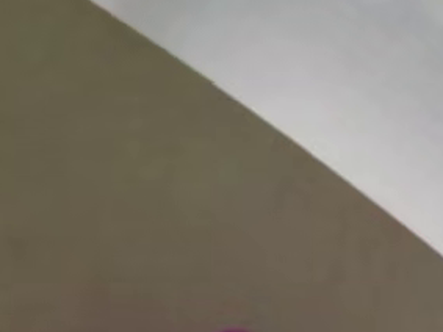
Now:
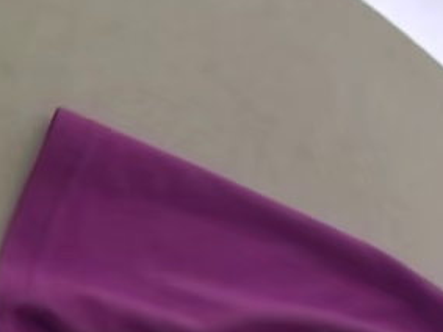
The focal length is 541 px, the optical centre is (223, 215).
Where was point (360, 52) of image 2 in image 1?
[433, 328]
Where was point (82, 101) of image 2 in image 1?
out of view
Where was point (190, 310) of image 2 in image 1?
out of view
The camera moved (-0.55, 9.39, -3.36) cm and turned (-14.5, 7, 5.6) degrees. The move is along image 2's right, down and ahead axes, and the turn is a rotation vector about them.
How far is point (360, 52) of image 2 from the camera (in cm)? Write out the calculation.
Match in image 1: (433, 328)
Lens distortion: too large to triangulate
Depth ≈ 36.8 cm
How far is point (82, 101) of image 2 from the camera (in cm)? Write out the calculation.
Match in image 1: out of view, so can't triangulate
Depth ≈ 25.8 cm
